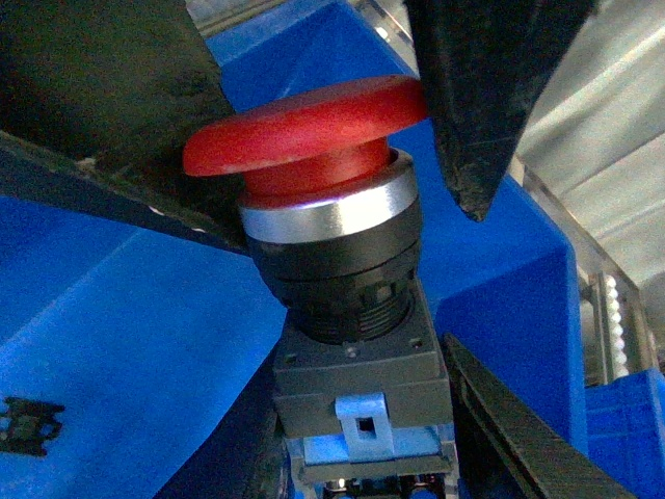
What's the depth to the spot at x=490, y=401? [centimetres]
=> ~7.1 cm
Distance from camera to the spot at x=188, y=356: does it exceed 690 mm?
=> nope
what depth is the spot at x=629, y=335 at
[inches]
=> ~40.0 in
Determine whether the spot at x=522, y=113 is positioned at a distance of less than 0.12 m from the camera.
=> yep
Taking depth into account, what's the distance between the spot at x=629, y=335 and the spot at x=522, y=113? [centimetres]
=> ~121.6 cm
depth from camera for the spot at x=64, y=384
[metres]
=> ~0.272 m
